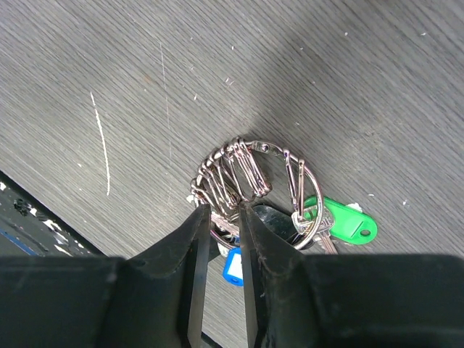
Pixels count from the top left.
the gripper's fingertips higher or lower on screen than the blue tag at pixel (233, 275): higher
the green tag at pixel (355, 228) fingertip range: 3 inches
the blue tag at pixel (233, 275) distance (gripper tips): 4 inches
